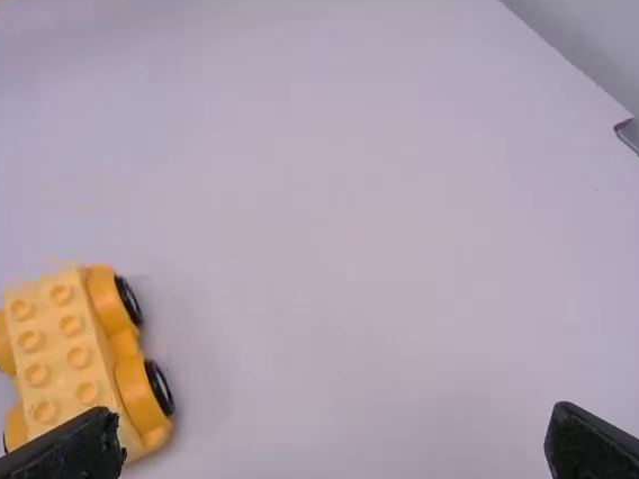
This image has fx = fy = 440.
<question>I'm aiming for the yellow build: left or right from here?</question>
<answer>left</answer>
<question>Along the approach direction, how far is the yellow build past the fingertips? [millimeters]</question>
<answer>78 mm</answer>
